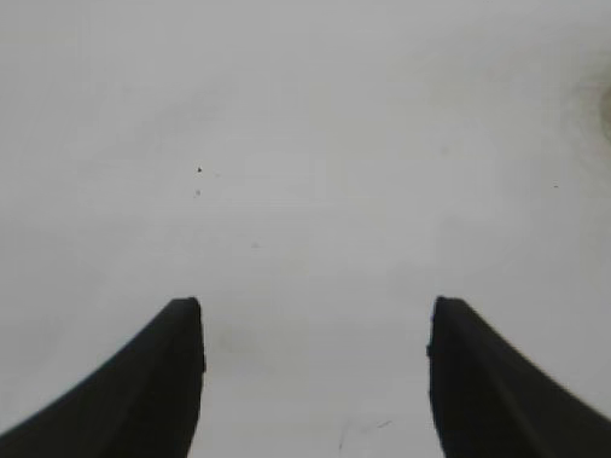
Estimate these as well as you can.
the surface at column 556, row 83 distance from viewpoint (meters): 0.462
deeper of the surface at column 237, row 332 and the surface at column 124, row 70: surface at column 124, row 70
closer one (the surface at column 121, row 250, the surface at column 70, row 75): surface at column 121, row 250
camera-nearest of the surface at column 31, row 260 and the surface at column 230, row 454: surface at column 230, row 454
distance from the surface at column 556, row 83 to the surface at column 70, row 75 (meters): 0.371
